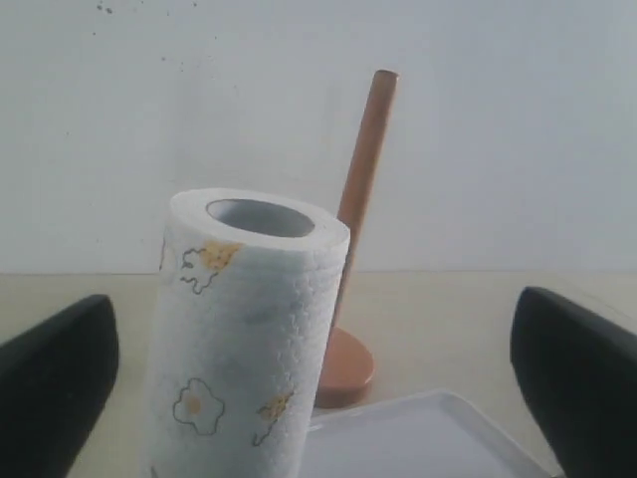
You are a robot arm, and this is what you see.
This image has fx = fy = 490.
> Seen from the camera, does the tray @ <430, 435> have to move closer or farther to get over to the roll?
Closer.
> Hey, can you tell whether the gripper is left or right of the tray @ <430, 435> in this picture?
Left.
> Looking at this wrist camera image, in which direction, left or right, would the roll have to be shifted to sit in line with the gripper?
Right.
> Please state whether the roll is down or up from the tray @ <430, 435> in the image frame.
Up.
